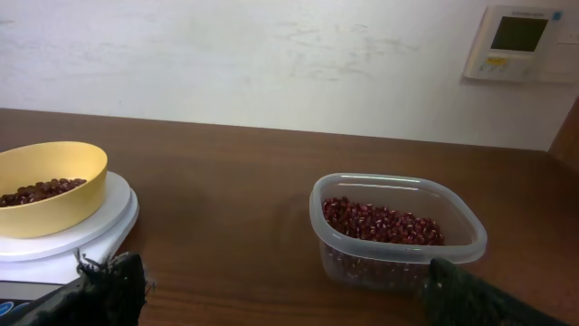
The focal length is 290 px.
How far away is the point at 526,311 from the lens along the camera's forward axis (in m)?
0.06

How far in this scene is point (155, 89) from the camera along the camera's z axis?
1.956 feet

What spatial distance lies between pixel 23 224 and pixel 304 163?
14.63 inches

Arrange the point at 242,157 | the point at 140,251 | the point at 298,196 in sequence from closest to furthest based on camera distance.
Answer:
the point at 140,251 → the point at 298,196 → the point at 242,157

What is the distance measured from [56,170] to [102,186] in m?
0.08

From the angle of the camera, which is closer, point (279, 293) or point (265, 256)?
point (279, 293)

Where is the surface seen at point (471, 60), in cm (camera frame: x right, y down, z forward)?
(34.8, -19.2, 54.8)

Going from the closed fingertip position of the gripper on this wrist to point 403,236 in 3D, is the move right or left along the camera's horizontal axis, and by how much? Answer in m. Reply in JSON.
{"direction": "right", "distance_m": 0.122}

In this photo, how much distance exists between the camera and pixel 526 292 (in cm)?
30.6

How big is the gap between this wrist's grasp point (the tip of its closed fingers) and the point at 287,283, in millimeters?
217

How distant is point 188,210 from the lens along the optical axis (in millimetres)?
381

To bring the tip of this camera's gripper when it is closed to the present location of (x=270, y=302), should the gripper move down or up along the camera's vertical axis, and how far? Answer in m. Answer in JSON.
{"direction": "down", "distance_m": 0.096}

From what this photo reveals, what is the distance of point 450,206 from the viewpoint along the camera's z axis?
1.028 ft

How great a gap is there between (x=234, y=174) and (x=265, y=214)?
0.354 feet

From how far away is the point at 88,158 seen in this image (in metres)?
0.33

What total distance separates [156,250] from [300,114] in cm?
39.6

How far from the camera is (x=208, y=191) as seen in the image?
16.56 inches

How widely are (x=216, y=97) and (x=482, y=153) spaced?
0.56 m

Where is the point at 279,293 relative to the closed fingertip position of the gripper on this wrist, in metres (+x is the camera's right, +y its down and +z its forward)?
(-0.007, 0.092, 0.188)

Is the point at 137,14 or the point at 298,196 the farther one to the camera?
the point at 137,14

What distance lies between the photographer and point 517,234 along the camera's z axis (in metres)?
0.39

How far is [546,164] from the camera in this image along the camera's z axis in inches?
23.10

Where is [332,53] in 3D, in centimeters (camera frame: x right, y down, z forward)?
(8.6, -20.5, 55.5)

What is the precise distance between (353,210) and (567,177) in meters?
0.50

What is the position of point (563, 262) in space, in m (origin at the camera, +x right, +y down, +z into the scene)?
(0.331, 0.120, 0.350)

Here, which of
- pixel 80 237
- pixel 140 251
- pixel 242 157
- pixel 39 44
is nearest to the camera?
pixel 80 237

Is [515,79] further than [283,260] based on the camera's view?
Yes
